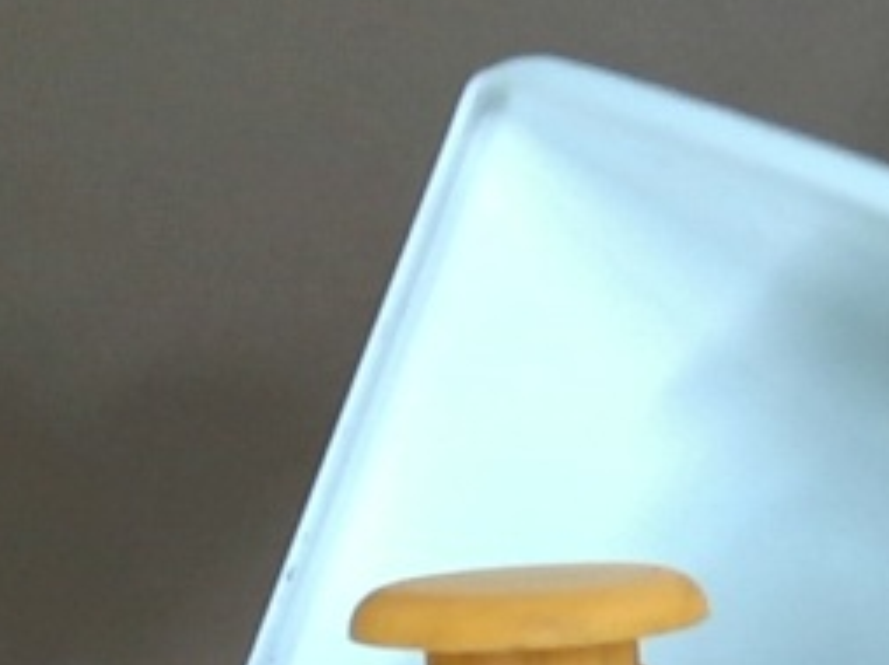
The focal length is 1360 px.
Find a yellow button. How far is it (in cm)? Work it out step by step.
Pixel: (512, 638)
Edge pixels: (377, 646), (681, 629)
Size in the image = √((681 − 377)² + (646 − 629)²) = 304 px
True size ≈ 3.3 cm
Depth = focal length × true size ÷ size in the image = 1360 × 3.3 ÷ 304 = 14.8 cm
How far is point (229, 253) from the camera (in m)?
0.415
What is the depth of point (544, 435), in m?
0.284
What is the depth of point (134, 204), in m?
0.412
